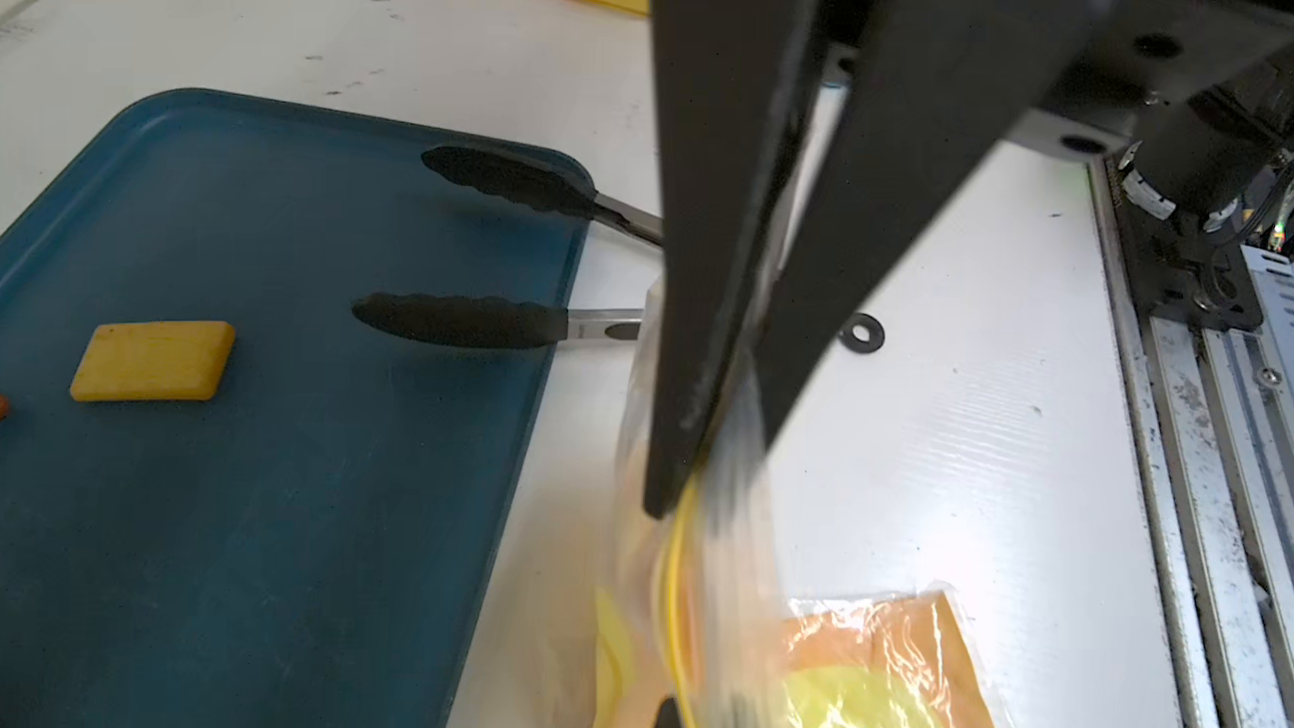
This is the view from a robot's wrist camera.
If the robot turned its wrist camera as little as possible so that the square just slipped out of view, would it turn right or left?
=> right
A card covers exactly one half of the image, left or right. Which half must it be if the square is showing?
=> right
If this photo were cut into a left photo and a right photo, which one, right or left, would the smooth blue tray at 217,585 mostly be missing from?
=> right
